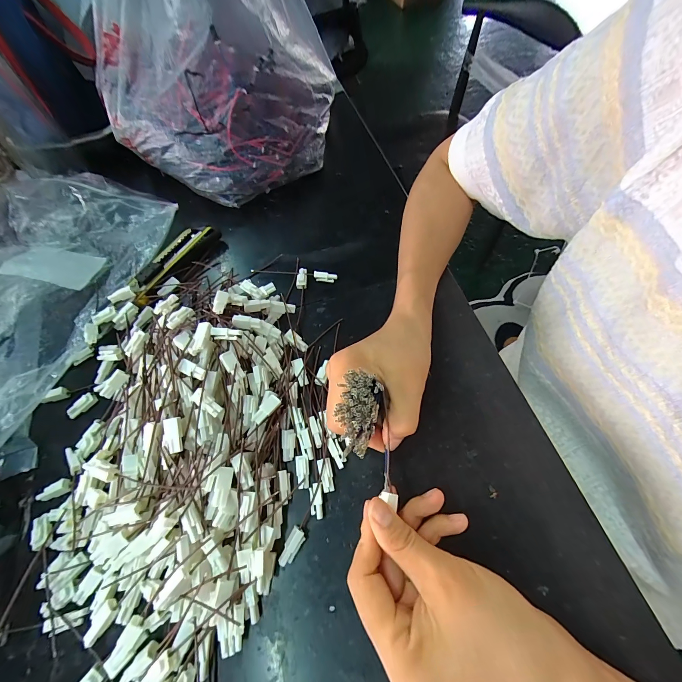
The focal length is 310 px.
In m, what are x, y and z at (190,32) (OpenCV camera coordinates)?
(-0.153, -0.315, 0.311)

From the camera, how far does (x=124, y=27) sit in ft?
1.093

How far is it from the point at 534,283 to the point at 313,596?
627 millimetres

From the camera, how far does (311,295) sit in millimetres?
335

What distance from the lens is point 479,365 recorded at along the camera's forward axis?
0.942ft

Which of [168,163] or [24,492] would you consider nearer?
[24,492]

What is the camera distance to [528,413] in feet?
0.862

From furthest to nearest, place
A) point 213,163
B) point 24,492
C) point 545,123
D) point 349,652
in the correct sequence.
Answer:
point 213,163, point 24,492, point 545,123, point 349,652

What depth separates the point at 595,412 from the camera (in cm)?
23.9

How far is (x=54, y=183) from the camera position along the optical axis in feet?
1.163

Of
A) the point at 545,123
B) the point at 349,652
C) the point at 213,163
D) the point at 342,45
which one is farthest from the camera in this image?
the point at 342,45

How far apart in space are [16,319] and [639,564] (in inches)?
24.13

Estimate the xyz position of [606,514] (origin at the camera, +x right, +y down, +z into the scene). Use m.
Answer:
(0.236, 0.154, 0.272)

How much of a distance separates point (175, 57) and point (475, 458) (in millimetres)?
497

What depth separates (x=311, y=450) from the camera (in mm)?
251

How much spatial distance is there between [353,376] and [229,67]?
14.90 inches

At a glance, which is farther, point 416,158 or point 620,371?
point 416,158

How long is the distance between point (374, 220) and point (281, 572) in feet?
1.230

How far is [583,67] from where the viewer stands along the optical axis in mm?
192

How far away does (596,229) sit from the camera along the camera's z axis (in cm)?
20.7

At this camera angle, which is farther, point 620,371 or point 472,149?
point 472,149

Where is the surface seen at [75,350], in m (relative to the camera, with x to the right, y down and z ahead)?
(-0.269, 0.010, 0.310)

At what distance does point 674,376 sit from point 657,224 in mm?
89
